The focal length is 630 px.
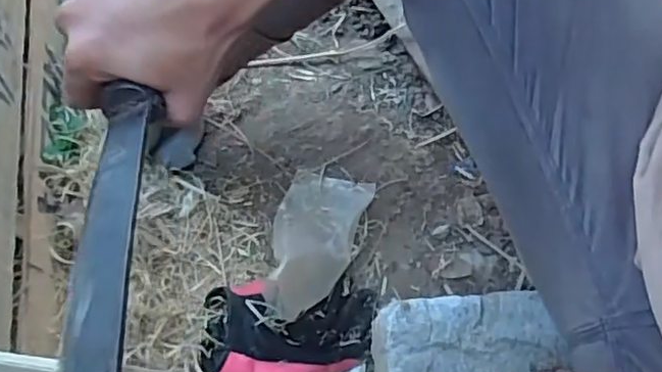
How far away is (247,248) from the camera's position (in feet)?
2.176

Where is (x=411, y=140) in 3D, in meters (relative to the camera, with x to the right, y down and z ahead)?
(0.093, -0.052, 0.718)

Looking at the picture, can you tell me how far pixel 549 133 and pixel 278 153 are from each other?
378mm

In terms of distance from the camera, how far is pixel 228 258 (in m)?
0.655

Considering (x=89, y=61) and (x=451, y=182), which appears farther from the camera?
(x=451, y=182)

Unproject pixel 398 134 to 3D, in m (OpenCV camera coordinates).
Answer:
(0.078, -0.060, 0.723)

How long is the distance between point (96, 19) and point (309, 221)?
350 mm

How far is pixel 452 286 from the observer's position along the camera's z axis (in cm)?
64.1

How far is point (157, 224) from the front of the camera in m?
0.637

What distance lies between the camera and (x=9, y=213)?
0.550m

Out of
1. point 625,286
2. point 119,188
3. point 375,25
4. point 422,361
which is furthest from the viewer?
point 375,25

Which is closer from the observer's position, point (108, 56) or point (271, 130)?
point (108, 56)

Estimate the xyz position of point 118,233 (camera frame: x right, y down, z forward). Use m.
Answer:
(-0.105, 0.023, 0.315)

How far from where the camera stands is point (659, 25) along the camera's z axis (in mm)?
423

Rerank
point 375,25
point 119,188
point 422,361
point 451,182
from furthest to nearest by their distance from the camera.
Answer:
point 375,25
point 451,182
point 422,361
point 119,188

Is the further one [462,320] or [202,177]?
[202,177]

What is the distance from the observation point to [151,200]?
64.9 centimetres

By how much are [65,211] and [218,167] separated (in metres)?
0.164

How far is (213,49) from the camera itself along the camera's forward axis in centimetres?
36.9

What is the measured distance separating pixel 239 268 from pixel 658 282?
41.3 cm

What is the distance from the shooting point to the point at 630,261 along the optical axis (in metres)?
0.370

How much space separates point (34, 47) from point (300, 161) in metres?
0.319

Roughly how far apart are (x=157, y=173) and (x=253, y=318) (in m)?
0.199
